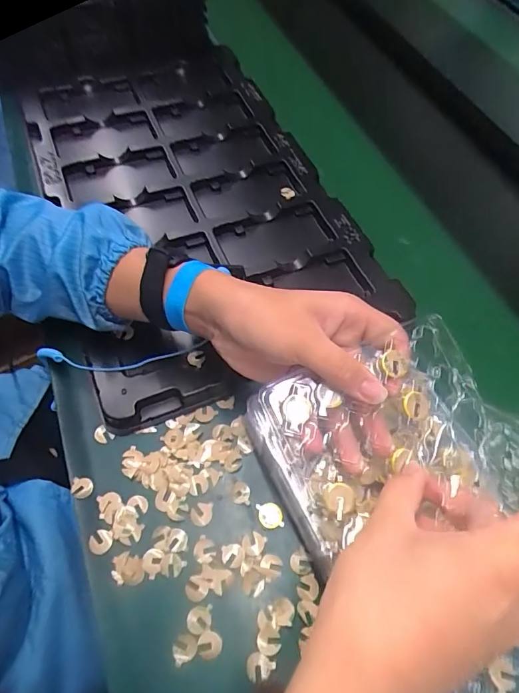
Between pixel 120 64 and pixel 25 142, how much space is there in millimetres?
179

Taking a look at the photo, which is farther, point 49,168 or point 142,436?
point 49,168

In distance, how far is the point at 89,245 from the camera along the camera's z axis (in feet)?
1.17

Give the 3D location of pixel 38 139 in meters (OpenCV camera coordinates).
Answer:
(-0.291, -0.272, 0.567)

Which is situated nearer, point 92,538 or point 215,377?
point 92,538

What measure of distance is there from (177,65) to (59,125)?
20.2 centimetres

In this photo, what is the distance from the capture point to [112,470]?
1.229 ft

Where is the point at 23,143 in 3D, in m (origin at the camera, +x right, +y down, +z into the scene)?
(-0.314, -0.270, 0.575)

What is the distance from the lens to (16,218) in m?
0.39

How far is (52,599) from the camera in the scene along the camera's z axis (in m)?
0.42

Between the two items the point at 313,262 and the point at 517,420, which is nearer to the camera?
the point at 517,420

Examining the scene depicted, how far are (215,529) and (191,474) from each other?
0.164ft

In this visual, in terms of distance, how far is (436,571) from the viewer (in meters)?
0.20

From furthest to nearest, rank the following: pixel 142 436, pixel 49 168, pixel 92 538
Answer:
pixel 49 168 > pixel 142 436 > pixel 92 538

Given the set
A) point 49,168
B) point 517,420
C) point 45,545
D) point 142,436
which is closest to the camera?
point 517,420

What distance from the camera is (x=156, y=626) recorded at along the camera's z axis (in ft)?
1.06

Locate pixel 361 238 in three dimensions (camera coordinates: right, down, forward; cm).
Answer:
(11.8, -12.4, 49.9)

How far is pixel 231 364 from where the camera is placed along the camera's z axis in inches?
13.36

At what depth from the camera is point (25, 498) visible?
459 mm

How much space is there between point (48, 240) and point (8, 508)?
11.00 inches

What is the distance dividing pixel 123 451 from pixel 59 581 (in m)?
0.17

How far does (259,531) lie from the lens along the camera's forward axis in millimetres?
356

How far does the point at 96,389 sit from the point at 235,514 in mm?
168
